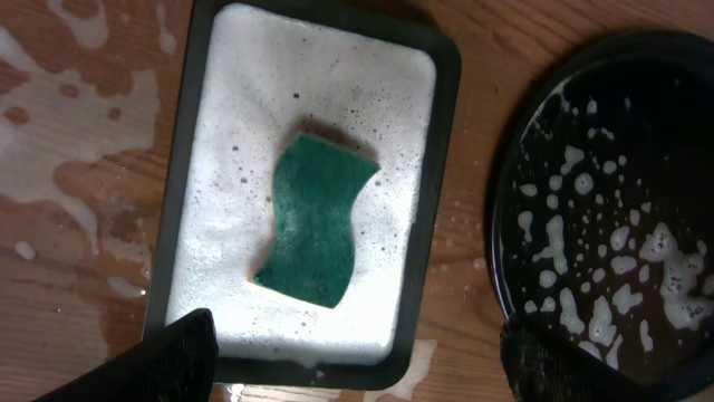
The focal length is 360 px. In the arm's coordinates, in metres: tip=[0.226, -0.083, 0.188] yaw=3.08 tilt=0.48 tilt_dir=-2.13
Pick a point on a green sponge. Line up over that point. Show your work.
Green sponge: at (316, 219)
Spot straight below the gripper: (301, 238)
Error right in the image ≈ 0.010 m
Error up in the image ≈ 0.014 m
Image right, in the arm's axes = (cos(yaw), sin(yaw)) = (cos(3.08), sin(3.08)) = (-0.998, 0.062)
Image up, in the arm's axes = (-sin(yaw), cos(yaw)) = (-0.062, -0.998)
Move = error right × image right + error up × image up = 0.010 × (-0.998, 0.062) + 0.014 × (-0.062, -0.998) = (-0.011, -0.013) m
Goal = tip + move = (0.226, -0.083) + (-0.011, -0.013) = (0.215, -0.096) m
Distance to move = √((-0.011)² + (-0.013)²) = 0.017 m
Lined up to begin with (within 0.02 m)? 0.017 < 0.02, so yes
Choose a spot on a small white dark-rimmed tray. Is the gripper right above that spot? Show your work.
Small white dark-rimmed tray: at (437, 168)
Spot straight below the gripper: (301, 238)
Error right in the image ≈ 0.111 m
Error up in the image ≈ 0.054 m
Image right, in the arm's axes = (cos(yaw), sin(yaw)) = (cos(3.08), sin(3.08)) = (-0.998, 0.062)
Image up, in the arm's axes = (-sin(yaw), cos(yaw)) = (-0.062, -0.998)
Move = error right × image right + error up × image up = 0.111 × (-0.998, 0.062) + 0.054 × (-0.062, -0.998) = (-0.114, -0.047) m
Goal = tip + move = (0.226, -0.083) + (-0.114, -0.047) = (0.112, -0.130) m
Distance to move = √((-0.114)² + (-0.047)²) = 0.123 m
Lined up (within 0.02 m)? 0.123 ≥ 0.02, so no
